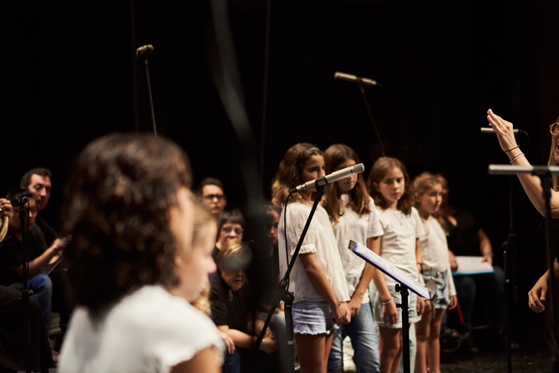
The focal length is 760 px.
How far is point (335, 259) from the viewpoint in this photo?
4.06 metres

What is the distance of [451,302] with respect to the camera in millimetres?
5861

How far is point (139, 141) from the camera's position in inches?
55.6

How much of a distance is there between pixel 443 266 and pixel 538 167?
11.6ft

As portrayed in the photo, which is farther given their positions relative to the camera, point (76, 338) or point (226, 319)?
point (226, 319)

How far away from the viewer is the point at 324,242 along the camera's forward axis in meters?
4.01

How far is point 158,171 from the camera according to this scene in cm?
138

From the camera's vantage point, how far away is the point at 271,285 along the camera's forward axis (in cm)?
269

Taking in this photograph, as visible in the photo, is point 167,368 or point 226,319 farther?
point 226,319

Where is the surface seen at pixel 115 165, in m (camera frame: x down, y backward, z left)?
(-0.04, -1.38, 0.30)

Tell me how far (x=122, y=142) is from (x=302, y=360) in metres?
2.77

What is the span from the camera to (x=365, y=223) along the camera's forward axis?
4535 mm

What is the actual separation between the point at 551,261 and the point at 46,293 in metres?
4.26

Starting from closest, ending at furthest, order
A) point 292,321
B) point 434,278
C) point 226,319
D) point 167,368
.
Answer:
1. point 167,368
2. point 292,321
3. point 226,319
4. point 434,278

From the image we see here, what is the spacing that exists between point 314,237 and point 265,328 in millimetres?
944

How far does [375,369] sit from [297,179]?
1.21m

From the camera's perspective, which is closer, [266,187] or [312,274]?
[312,274]

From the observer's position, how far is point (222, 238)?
5.05 meters

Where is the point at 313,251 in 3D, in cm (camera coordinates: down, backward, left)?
(33, -386, -17)

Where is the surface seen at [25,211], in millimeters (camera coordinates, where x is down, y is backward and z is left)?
(121, -3713, 1239)

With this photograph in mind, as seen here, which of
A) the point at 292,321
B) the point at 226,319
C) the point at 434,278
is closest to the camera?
the point at 292,321

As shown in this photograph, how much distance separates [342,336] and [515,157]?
7.32 ft

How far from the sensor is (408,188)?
17.0 ft
